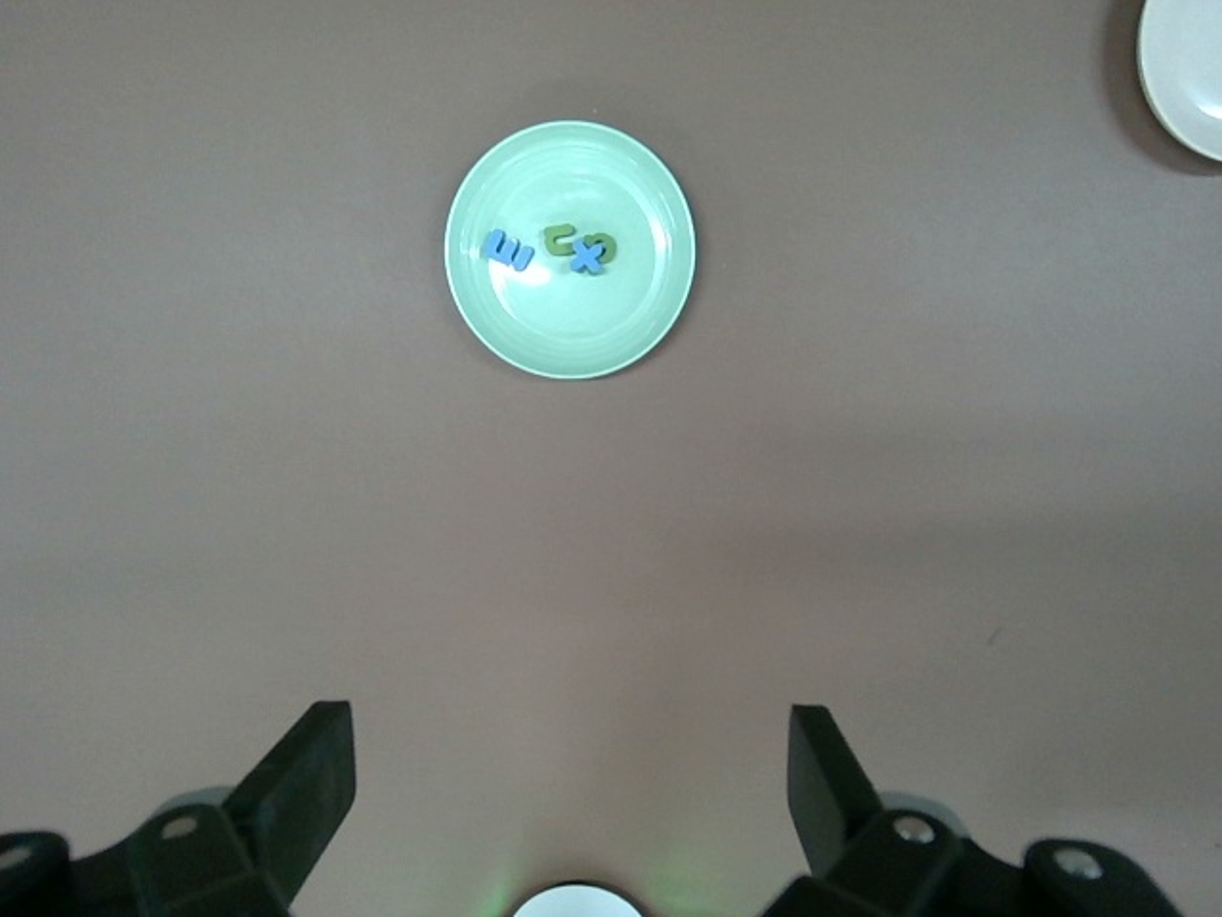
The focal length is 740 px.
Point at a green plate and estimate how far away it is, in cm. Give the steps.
Position in the image: (583, 285)
Edge pixels: (569, 123), (569, 377)
Apparent size = 377 - 123 = 254 px
Actual size ≈ 19.8 cm
Distance = focal length × actual size / apparent size = 740 × 19.8 / 254 = 57.7 cm
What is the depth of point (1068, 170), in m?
0.60
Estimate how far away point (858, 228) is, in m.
0.61
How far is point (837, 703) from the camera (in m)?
0.68
